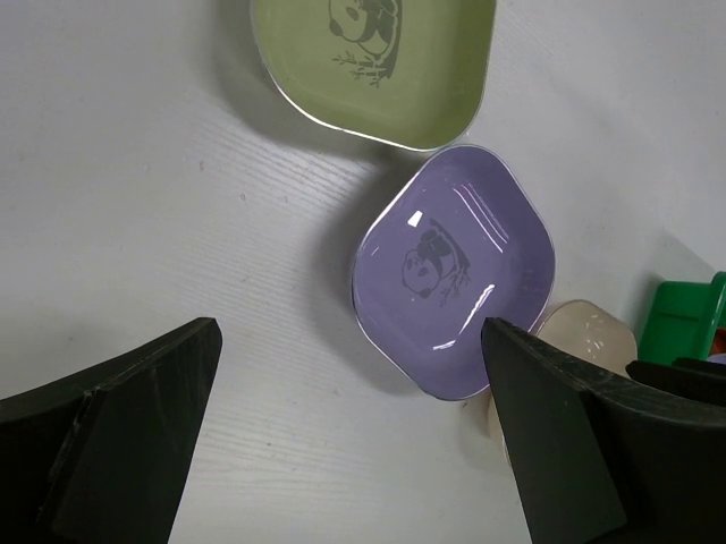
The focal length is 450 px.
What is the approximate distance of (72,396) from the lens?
3.24 inches

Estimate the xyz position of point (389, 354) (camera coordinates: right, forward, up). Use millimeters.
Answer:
(14, 273, -46)

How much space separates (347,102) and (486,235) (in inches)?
5.25

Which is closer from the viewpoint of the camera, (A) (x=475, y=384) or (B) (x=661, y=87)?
(A) (x=475, y=384)

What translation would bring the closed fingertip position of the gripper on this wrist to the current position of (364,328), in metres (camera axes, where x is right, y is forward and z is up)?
(0.005, 0.106, -0.012)

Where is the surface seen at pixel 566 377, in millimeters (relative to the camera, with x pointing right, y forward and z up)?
(42, 92, -21)

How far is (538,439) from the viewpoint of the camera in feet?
0.343

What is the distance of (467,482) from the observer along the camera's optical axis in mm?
349

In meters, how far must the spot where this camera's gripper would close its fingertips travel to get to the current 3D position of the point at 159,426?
0.064

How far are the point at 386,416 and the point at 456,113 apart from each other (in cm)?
20.3

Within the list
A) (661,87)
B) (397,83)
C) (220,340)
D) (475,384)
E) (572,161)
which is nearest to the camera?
(220,340)

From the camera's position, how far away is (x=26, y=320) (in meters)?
0.202

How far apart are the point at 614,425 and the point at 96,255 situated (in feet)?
0.733

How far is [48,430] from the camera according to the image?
7.1 cm

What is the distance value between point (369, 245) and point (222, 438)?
143 mm

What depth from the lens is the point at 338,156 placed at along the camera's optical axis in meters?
0.265

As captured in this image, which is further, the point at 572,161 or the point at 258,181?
the point at 572,161

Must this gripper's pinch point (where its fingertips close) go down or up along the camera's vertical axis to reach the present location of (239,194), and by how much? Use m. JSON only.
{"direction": "up", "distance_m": 0.062}

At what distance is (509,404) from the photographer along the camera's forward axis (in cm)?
12.3

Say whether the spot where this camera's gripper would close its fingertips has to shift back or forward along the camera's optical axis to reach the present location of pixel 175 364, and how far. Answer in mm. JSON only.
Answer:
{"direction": "back", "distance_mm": 32}

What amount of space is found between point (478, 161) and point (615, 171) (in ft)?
0.615

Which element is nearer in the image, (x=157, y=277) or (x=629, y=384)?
(x=629, y=384)

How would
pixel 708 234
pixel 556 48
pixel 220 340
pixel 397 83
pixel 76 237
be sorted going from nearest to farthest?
pixel 220 340, pixel 76 237, pixel 397 83, pixel 556 48, pixel 708 234

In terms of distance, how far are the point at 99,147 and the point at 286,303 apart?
12.2 centimetres

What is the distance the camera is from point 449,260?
0.312m

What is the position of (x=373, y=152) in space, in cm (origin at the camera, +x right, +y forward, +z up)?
(0.5, 27.6, 7.8)

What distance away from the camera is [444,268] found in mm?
311
